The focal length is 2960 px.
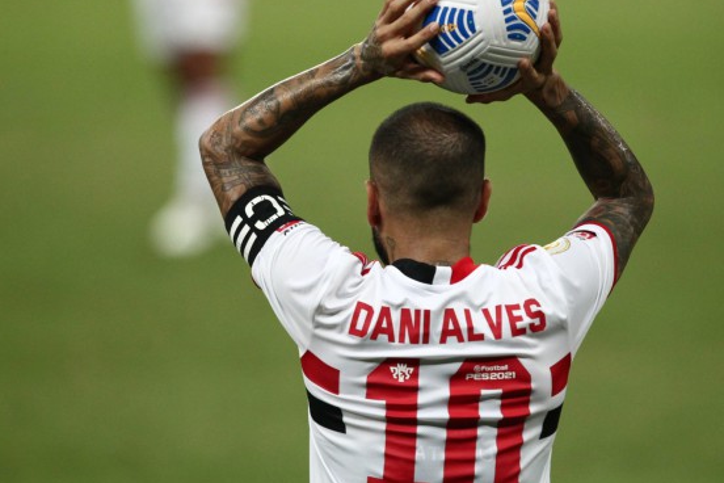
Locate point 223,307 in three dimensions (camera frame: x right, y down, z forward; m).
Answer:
(-0.93, 0.45, 19.95)

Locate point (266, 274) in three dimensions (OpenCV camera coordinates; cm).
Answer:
(-24, 9, 756)

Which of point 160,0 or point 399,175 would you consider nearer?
point 399,175

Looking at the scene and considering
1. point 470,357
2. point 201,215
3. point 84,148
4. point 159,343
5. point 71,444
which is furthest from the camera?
point 84,148

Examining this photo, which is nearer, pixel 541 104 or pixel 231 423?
pixel 541 104

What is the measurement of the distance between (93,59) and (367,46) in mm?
28582

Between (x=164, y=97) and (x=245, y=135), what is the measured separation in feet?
83.8

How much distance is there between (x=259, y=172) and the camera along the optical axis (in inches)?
318

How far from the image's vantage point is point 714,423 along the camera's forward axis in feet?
52.3

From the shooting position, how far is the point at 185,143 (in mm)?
23077

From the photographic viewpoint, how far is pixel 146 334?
1888 centimetres

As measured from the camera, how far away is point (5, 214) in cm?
2404

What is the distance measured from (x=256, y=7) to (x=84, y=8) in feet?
7.73

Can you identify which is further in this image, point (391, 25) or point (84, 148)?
point (84, 148)

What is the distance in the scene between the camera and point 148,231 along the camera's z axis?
23.5m

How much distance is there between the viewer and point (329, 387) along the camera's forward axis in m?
7.46

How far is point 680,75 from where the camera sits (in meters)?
32.9

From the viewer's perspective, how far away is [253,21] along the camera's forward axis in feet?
128

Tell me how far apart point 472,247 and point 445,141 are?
531 inches

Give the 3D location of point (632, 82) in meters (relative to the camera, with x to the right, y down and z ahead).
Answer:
(2.97, -1.74, 32.37)

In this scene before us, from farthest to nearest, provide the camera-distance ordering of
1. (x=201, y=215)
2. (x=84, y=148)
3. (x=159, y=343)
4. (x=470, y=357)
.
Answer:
(x=84, y=148), (x=201, y=215), (x=159, y=343), (x=470, y=357)

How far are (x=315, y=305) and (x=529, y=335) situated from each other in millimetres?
536

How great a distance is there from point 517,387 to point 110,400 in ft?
31.5
